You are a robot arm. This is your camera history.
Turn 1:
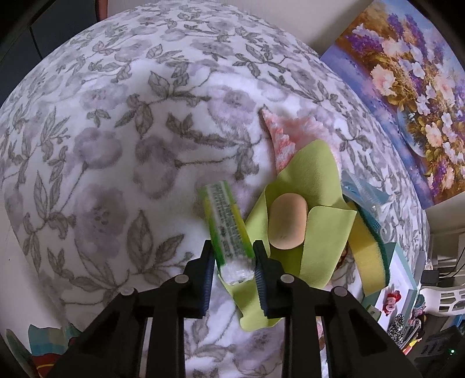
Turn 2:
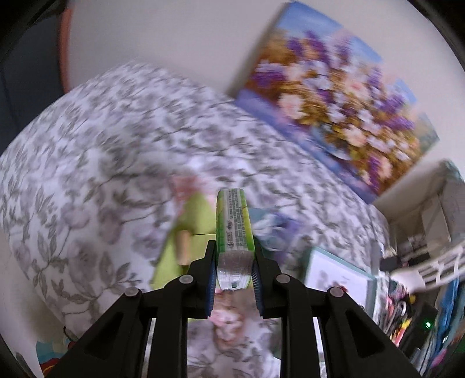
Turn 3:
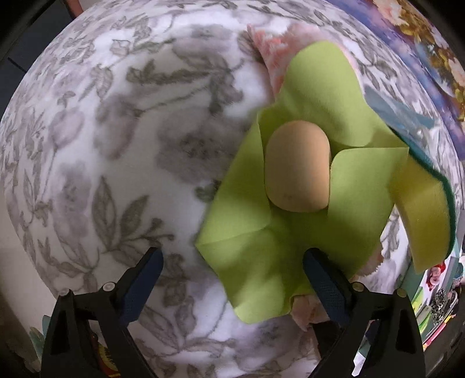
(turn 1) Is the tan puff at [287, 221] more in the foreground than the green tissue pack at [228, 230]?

No.

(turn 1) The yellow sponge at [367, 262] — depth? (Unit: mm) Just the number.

107

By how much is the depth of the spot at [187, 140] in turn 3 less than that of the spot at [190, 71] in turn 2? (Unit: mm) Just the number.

366

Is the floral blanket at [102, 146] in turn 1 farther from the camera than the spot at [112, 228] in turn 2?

No.

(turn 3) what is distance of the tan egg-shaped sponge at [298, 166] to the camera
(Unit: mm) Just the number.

77

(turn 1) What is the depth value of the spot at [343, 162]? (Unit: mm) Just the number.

227

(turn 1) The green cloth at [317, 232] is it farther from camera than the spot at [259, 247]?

Yes.

